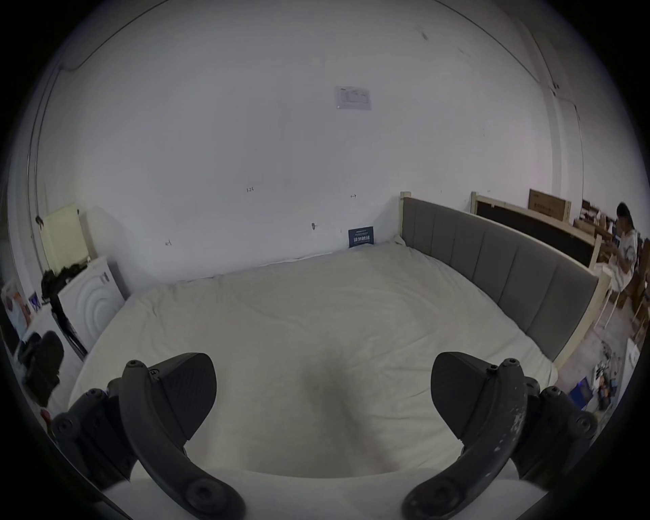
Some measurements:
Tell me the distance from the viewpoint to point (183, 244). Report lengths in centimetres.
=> 101.9 centimetres.
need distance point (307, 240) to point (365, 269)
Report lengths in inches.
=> 17.0 inches.
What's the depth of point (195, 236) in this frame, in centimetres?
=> 102.3 centimetres.
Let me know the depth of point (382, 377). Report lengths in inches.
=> 17.0 inches.
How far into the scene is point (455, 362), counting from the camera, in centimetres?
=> 6.6 centimetres.
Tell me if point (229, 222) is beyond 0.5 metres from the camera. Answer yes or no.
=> Yes.
